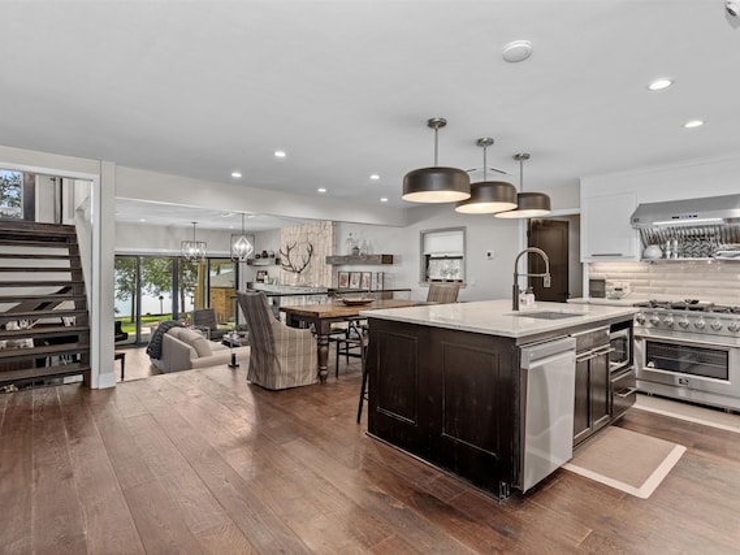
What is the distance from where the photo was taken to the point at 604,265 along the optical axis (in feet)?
16.6

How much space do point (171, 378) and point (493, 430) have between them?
12.4 feet

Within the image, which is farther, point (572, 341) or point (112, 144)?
point (112, 144)

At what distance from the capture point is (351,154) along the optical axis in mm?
4096

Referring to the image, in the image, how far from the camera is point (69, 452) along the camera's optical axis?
9.04ft

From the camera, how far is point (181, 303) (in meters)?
10.4

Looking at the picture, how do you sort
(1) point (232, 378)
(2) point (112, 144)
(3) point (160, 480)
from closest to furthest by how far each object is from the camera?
(3) point (160, 480) → (2) point (112, 144) → (1) point (232, 378)

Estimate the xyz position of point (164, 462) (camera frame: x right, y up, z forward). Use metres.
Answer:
(-1.35, -1.21, 2.62)

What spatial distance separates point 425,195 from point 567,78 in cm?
109

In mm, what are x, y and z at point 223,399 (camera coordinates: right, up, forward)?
(-1434, -1192, 3910)

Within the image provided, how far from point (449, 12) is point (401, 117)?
1.26 metres

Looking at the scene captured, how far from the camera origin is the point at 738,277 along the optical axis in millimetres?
4093

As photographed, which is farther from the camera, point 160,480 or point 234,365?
point 234,365

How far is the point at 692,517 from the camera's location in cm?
210

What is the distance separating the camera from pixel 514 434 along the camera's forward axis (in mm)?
2173

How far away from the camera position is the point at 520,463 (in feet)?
7.15

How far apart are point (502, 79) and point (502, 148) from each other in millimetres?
1441

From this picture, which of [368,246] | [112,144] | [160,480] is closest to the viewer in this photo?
[160,480]

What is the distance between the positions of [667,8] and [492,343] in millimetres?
1764

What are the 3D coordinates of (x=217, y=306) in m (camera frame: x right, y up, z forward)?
(-4.29, -0.80, 11.29)

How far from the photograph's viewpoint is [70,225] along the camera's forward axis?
5754 millimetres

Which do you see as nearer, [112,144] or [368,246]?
[112,144]

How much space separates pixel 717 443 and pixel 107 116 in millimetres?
5216
